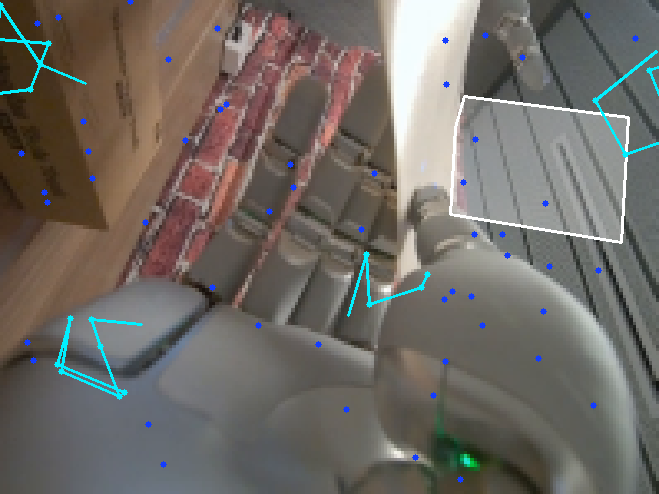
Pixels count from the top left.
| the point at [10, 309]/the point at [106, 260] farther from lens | The point at [106, 260] |
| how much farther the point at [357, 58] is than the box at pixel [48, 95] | 93.2 centimetres |
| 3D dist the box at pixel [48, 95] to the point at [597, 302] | 150.1 centimetres |
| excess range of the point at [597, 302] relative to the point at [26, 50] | 93.2 centimetres |
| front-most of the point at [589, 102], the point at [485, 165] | The point at [589, 102] |
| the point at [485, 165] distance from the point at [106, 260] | 194.5 centimetres |
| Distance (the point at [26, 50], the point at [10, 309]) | 24.2 centimetres |
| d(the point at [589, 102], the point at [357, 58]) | 104.3 centimetres |
